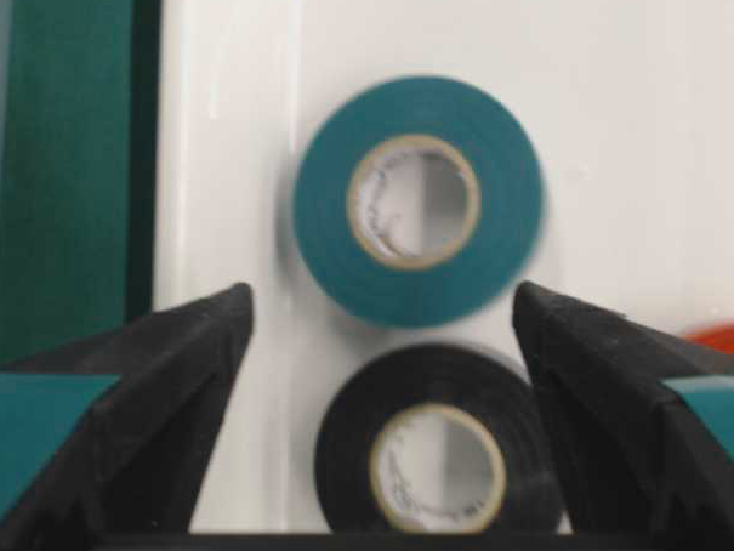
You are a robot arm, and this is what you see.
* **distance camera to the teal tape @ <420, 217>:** 22.4 centimeters.
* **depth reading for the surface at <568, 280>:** 21.4 centimeters.
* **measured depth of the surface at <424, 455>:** 22.0 centimeters.
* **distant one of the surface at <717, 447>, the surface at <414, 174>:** The surface at <414, 174>.
